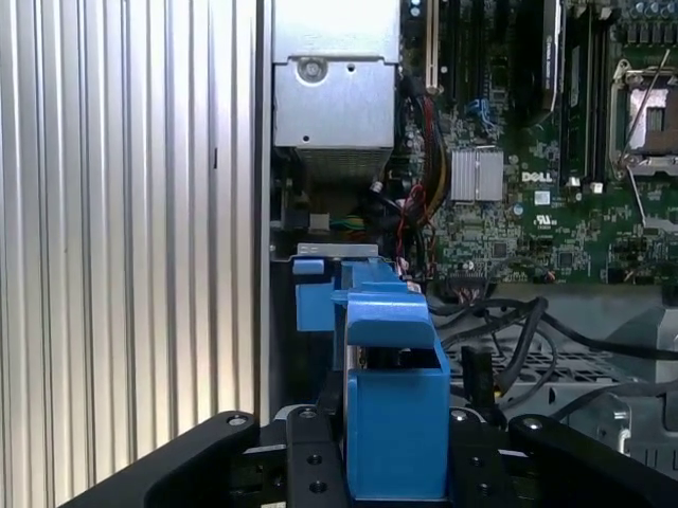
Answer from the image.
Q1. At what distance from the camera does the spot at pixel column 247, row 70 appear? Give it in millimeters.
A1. 377 mm

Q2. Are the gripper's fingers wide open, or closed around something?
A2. They are closed around a blue plastic part.

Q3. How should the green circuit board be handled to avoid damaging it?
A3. Hold it by its edges and avoid touching or pressing on its components and contacts.

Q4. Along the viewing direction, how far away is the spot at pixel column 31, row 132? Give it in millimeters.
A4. 372 mm

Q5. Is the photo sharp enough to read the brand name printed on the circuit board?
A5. Yes, the photo is sharp enough to read the name DELL on the board.

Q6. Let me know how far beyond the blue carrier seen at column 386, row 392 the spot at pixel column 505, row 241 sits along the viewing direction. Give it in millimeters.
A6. 260 mm

